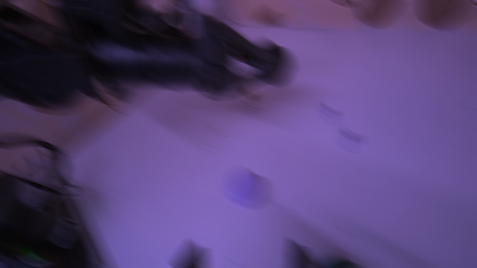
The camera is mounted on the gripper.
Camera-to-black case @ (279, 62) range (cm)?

24.7

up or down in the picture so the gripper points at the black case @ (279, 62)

up

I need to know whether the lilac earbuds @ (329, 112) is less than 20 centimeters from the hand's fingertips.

no

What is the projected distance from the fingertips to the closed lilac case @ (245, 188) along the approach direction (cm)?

14.5

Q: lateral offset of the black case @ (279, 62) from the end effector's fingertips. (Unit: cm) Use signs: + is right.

4.9

